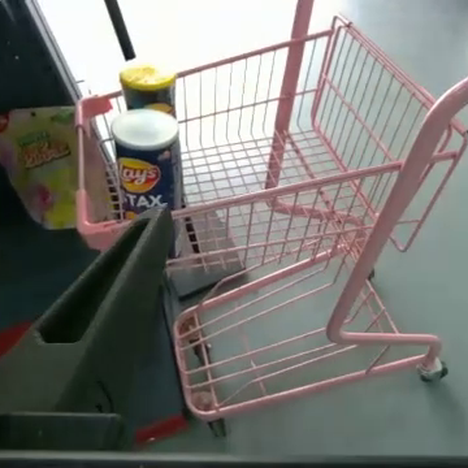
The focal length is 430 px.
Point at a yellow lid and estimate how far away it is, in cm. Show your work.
Location: (142, 77)
Edges: (120, 78), (174, 78)
Size in the image = 174 − 120 = 54 px
Physical size ≈ 6.4 cm
Depth = focal length × physical size / size in the image = 430 × 6.4 / 54 = 51.0 cm
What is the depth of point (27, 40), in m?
0.647
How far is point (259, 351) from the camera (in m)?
1.158
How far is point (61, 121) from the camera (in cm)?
68.3
